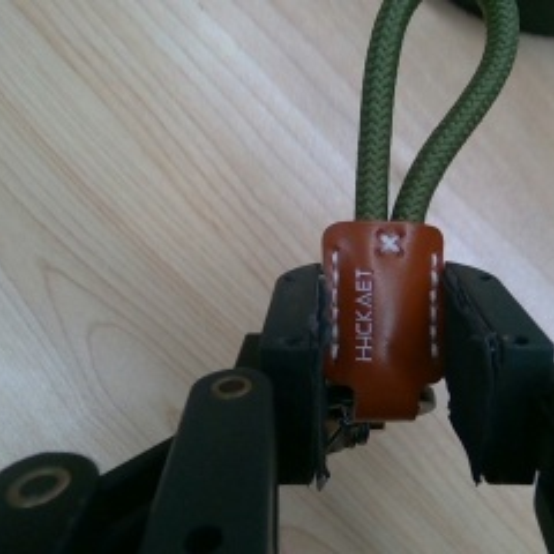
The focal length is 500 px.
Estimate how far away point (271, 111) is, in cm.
19.2
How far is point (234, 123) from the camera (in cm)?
19.1
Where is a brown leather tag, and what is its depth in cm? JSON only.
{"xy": [384, 255], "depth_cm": 9.1}
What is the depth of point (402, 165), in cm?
19.0
